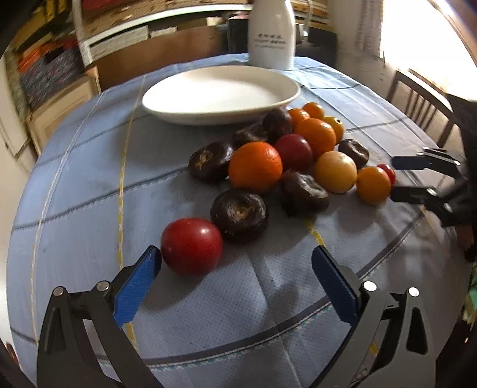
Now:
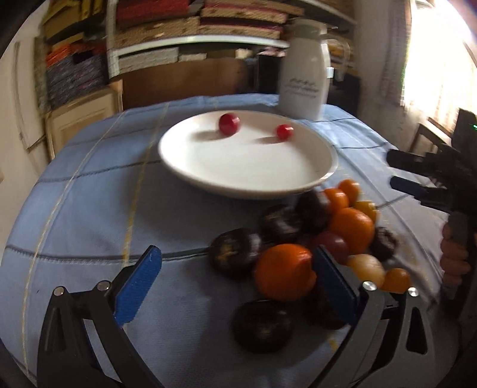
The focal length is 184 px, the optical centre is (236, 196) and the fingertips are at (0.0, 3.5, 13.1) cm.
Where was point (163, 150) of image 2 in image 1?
[145, 102]
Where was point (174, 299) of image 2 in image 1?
[164, 209]
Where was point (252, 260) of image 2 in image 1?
[225, 162]
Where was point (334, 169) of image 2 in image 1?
[297, 95]
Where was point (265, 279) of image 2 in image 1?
[237, 171]
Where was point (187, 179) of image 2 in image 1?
[167, 115]
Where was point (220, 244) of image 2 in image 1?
[197, 155]
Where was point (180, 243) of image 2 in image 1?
[165, 167]
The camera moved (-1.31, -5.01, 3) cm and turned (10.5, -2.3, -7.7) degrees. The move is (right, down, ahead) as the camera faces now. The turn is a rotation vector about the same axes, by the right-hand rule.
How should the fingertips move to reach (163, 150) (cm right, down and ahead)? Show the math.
Same point in image 1: (145, 102)
Lens distortion: too large to triangulate
Depth ≈ 21.8 cm
Right of the camera ≈ -9.4 cm
Down from the camera ≈ -6.0 cm
Offset = (right, down, depth) - fingertips = (-9.4, -6.0, 21.8) - (0.0, 3.5, 13.1) = (-9.4, -9.5, 8.7) cm
Is that point where the fingertips would close? no
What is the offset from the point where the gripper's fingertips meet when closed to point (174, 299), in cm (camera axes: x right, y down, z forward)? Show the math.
Same point in image 1: (164, 209)
Lens distortion: too large to triangulate
Depth ≈ 12.4 cm
Right of the camera ≈ -4.9 cm
Down from the camera ≈ 8.2 cm
Offset = (right, down, depth) - fingertips = (-4.9, 8.2, 12.4) - (0.0, 3.5, 13.1) = (-4.9, 4.7, -0.7) cm
Is that point where the fingertips would close? no
